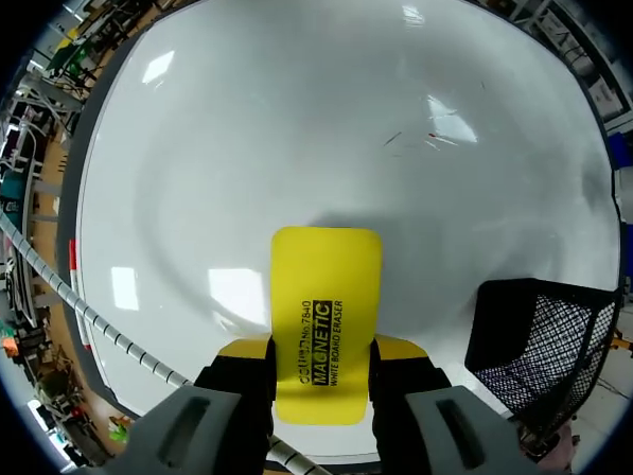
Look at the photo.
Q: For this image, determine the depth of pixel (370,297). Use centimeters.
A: Roughly 8.8 centimeters from the viewpoint.
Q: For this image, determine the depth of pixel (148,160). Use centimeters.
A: Roughly 14.4 centimeters from the viewpoint.
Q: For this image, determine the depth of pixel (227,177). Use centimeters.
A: Roughly 13.8 centimeters from the viewpoint.
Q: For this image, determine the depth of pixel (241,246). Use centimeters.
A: Roughly 13.5 centimeters from the viewpoint.
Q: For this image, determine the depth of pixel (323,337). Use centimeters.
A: Roughly 8.6 centimeters from the viewpoint.
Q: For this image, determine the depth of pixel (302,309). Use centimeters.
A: Roughly 8.8 centimeters from the viewpoint.
